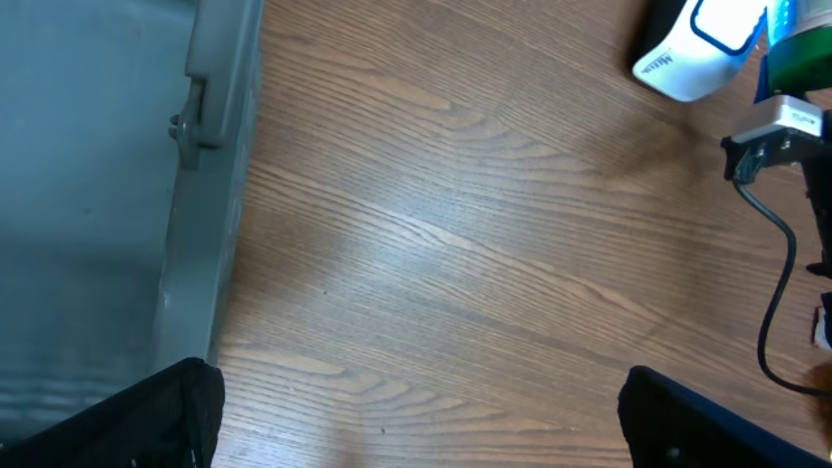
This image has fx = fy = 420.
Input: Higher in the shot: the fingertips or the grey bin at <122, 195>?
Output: the grey bin at <122, 195>
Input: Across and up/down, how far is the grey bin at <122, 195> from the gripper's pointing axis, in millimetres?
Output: left 253 mm, then down 55 mm
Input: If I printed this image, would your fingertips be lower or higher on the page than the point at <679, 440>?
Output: higher
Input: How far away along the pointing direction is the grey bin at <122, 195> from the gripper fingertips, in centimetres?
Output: about 26.6 cm
